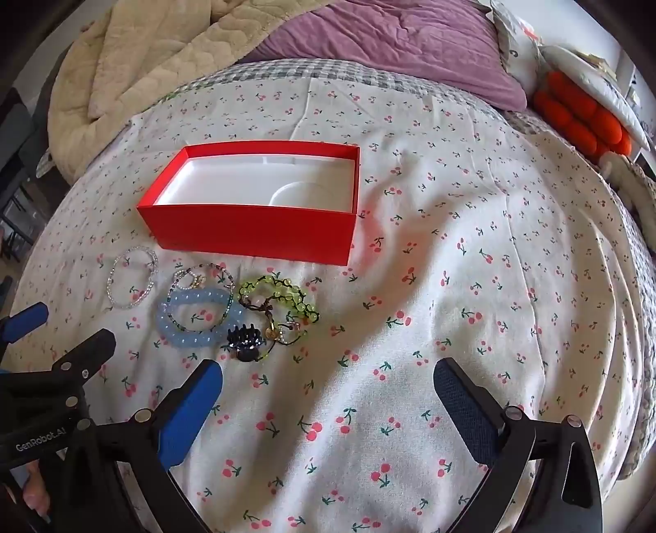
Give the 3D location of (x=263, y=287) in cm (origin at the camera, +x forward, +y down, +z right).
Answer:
(19.1, -0.1, -5.1)

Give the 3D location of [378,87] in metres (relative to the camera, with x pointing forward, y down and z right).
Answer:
(0.328, -0.348, 0.085)

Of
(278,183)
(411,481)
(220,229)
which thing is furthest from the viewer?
(278,183)

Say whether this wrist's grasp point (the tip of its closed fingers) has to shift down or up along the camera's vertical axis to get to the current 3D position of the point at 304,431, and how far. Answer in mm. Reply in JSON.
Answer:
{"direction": "down", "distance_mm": 45}

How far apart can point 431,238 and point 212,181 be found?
0.199 m

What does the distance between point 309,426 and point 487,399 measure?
97 mm

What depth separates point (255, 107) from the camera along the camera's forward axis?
1.061 feet

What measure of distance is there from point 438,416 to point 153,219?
0.869 ft

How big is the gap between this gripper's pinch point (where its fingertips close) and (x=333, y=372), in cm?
2.0

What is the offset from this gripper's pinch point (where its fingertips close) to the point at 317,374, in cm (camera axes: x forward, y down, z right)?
(2.1, 1.7, -0.9)

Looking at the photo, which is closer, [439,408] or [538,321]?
[439,408]

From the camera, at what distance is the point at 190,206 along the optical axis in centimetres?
15.4

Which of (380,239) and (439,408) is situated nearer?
(439,408)

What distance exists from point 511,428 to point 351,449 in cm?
10.8

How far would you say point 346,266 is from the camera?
0.667 ft

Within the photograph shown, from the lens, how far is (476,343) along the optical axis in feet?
0.552

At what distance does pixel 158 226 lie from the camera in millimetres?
173

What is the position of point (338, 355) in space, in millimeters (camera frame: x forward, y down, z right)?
(152, 41, 6)

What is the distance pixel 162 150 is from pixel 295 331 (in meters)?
0.340

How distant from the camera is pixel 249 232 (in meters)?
0.174

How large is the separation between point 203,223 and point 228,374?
0.111 m

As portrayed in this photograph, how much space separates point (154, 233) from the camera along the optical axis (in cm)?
18.2

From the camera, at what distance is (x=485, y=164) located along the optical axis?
284 mm

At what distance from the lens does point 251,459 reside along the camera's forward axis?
0.128 m

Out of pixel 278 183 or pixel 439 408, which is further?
pixel 278 183

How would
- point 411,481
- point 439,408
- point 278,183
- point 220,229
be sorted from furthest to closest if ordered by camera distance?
point 278,183 > point 220,229 > point 439,408 > point 411,481

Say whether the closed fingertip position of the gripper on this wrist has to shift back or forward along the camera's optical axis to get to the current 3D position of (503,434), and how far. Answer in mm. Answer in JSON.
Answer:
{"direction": "back", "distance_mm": 75}
